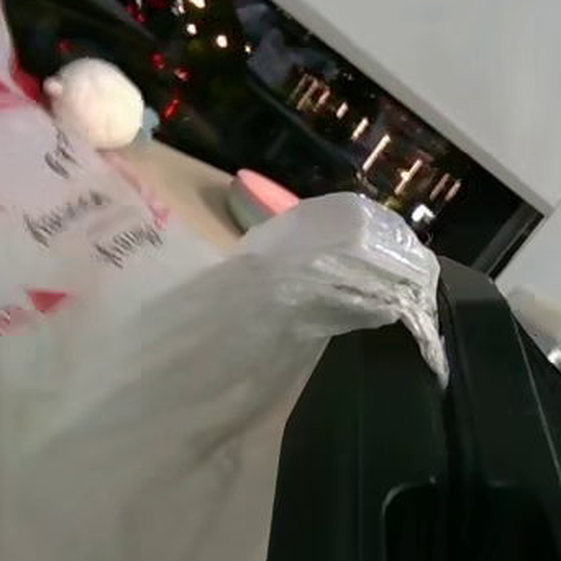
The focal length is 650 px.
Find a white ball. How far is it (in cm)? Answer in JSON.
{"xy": [97, 104], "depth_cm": 58.8}
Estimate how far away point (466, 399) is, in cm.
6.4
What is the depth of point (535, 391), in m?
0.065
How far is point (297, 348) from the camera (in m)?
0.080
